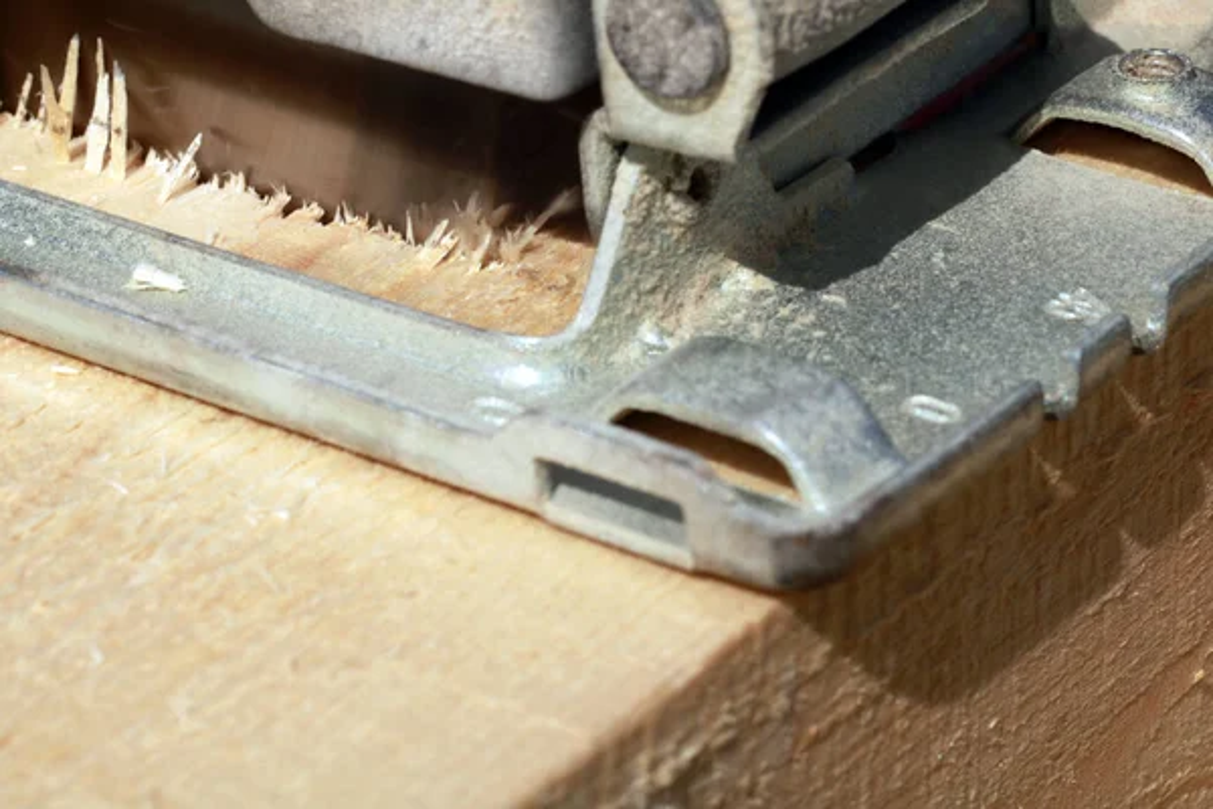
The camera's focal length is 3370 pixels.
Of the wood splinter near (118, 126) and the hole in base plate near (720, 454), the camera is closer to the hole in base plate.
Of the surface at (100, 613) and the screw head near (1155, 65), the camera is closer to the surface at (100, 613).
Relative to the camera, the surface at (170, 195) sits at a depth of 439 millimeters.
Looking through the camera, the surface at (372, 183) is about 426 millimeters away.
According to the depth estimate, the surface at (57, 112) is 450 millimeters from the camera.
